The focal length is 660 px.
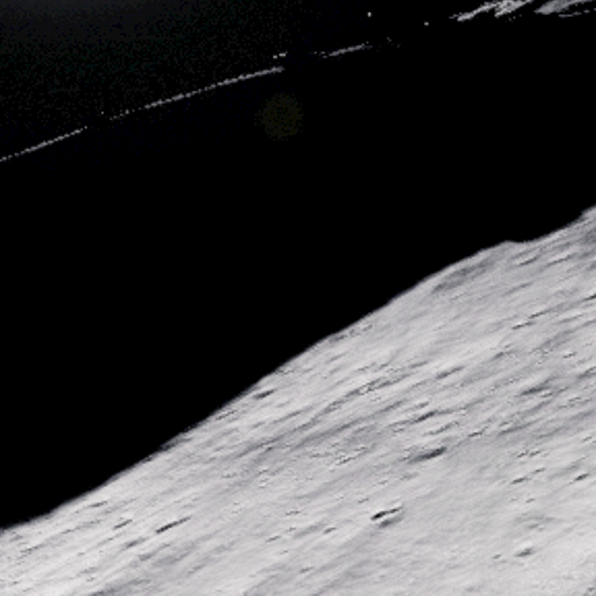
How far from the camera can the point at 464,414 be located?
20.8 m

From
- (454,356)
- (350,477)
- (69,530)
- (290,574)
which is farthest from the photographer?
(69,530)

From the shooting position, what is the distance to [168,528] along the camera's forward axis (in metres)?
24.2

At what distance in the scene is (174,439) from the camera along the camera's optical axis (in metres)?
33.6

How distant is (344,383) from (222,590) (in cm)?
1211

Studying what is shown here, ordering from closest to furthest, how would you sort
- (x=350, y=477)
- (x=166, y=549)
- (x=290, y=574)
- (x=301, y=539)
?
(x=290, y=574) < (x=301, y=539) < (x=350, y=477) < (x=166, y=549)

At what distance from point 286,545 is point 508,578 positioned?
272 inches

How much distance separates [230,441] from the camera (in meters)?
29.6

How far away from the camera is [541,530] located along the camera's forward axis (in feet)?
46.6

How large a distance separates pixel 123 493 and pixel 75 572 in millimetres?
5820

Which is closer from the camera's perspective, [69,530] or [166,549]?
[166,549]

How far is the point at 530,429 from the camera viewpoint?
18189 mm

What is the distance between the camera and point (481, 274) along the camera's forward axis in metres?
34.1

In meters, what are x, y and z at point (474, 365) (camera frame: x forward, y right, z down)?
(24.17, 6.47, 2.32)

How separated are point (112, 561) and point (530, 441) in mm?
14501

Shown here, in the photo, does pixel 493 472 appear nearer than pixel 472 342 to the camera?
Yes

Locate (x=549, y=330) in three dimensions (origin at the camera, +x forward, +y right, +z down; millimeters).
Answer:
(24104, 9268, 1090)

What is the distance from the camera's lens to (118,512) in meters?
28.6

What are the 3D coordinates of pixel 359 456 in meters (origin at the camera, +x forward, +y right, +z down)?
(21.67, 2.01, 4.83)

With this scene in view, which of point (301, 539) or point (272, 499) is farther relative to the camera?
point (272, 499)

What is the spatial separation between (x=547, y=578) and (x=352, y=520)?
6.19m

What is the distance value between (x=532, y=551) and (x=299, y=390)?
1809 cm

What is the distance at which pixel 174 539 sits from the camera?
22985 millimetres
